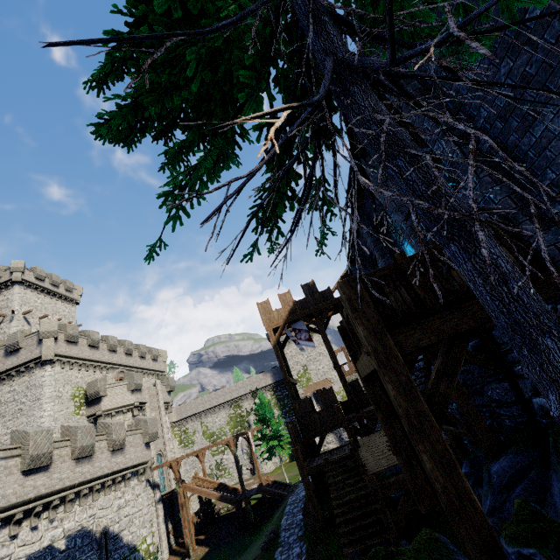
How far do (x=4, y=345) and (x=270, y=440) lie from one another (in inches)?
1187

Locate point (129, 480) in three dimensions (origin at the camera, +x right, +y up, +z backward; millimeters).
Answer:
(-11346, -15095, -21047)

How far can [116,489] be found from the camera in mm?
19562

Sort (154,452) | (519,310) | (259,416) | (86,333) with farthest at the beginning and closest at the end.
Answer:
(259,416), (86,333), (154,452), (519,310)

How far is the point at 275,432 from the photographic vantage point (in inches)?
1340

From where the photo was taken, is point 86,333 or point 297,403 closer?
point 297,403

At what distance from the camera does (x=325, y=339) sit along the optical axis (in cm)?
2098

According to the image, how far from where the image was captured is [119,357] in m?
36.0

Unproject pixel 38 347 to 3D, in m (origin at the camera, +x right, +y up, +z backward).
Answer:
(-23.44, -6.57, -27.12)

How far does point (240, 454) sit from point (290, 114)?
6058 cm

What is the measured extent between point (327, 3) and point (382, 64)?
2.67ft

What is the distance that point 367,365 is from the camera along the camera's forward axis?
492 cm

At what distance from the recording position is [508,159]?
137 centimetres

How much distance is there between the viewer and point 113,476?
19391 millimetres

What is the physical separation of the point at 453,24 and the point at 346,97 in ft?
3.50

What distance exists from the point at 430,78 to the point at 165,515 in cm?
3933

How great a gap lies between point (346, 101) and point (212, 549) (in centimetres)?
3426

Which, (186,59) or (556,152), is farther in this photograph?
(556,152)

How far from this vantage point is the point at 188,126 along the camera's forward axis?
3.99m

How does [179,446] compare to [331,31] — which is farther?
[179,446]

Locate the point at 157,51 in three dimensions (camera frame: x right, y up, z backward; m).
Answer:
(-0.55, 1.04, -1.27)

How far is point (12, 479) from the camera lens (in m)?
13.8

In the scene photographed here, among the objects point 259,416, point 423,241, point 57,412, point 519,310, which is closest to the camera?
point 423,241
